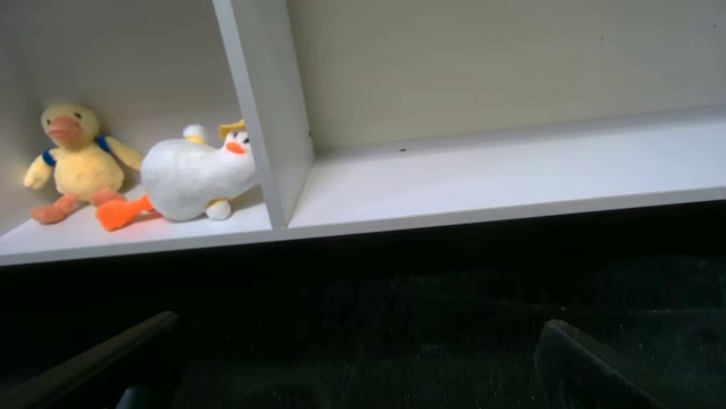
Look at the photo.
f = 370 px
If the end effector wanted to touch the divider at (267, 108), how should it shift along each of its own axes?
8.3 cm left, 0.0 cm up, 23.7 cm forward

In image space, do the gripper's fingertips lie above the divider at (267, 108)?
no

